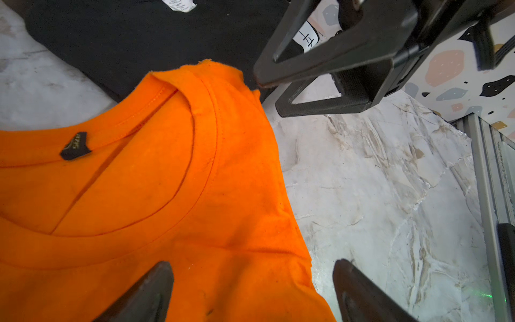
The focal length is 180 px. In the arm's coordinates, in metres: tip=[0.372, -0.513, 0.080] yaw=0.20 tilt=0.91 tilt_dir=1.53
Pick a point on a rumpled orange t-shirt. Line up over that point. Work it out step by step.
Rumpled orange t-shirt: pixel (167, 195)
Where the gripper would land: (241, 263)
Offset right in the image ~ -0.054 m
Offset up in the image ~ 0.042 m
Image right, in the arm's axes = (cos(yaw), sin(yaw)) = (cos(0.20), sin(0.20)) = (0.980, 0.199)
Image up, in the arm's axes = (-sin(yaw), cos(yaw)) = (-0.199, 0.980)
Move = offset right * image right + offset up * image up = -0.054 * (0.980, 0.199) + 0.042 * (-0.199, 0.980) = (-0.061, 0.030) m
New position = tip + move = (0.372, -0.513) + (-0.061, 0.030) = (0.311, -0.483) m
Length of the move = sqrt((-0.061)**2 + 0.030**2) = 0.068 m
Lined up before the move (within 0.02 m)? 0.068 >= 0.02, so no
